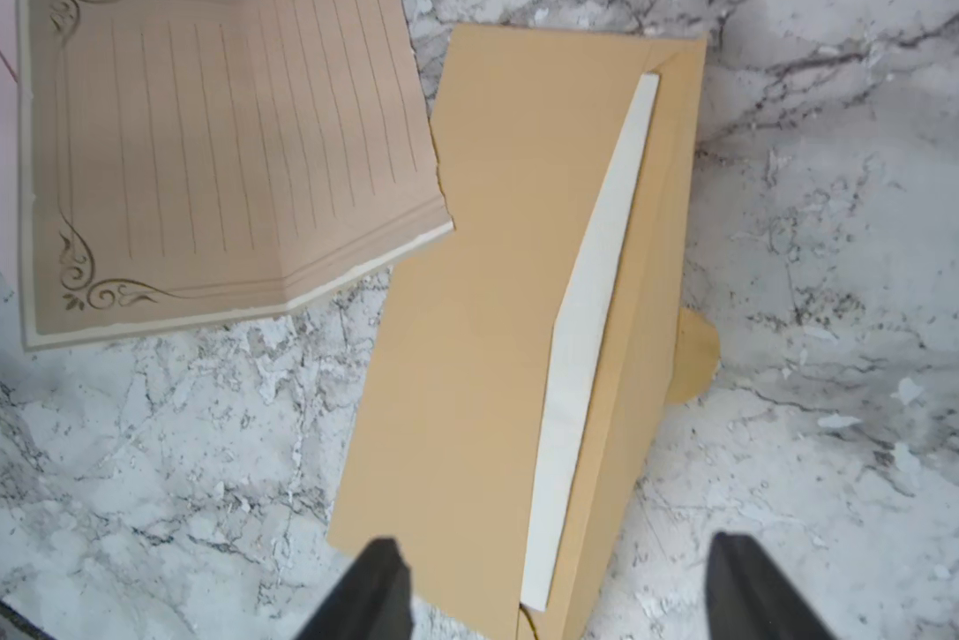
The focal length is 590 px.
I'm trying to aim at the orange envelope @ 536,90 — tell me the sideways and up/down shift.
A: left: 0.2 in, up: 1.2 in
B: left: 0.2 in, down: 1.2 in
A

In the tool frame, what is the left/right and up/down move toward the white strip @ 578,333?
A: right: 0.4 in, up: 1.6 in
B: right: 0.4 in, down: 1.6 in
B

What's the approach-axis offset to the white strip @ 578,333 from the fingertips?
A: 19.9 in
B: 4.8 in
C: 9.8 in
B

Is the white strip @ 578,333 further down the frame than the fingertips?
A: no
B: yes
A

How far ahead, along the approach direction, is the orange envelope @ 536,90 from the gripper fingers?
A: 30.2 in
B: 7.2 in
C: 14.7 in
B

